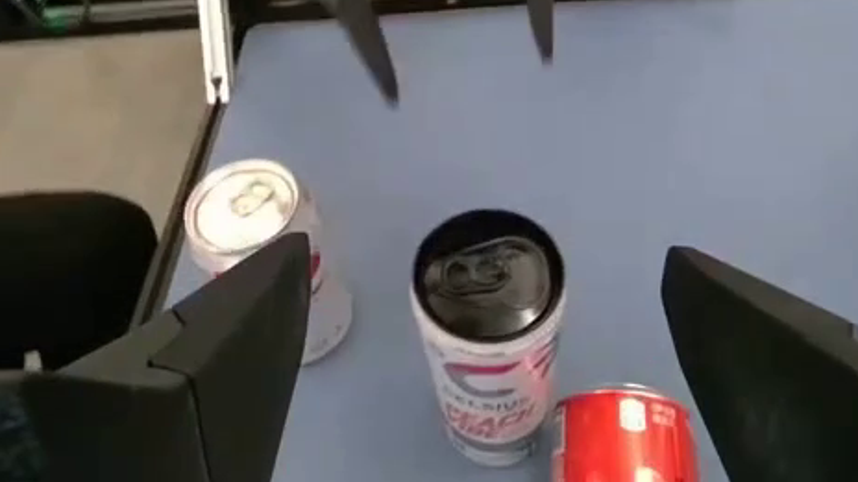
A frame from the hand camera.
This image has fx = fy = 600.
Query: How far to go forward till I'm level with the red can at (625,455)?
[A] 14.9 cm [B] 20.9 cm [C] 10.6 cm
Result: [C] 10.6 cm
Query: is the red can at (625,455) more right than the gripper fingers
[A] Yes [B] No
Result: [A] Yes
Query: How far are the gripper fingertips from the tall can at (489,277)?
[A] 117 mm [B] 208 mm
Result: [A] 117 mm
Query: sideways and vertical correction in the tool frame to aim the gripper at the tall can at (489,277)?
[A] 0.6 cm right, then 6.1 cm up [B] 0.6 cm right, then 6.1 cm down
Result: [B] 0.6 cm right, then 6.1 cm down
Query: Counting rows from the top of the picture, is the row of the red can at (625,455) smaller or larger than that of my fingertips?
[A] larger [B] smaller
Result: [A] larger
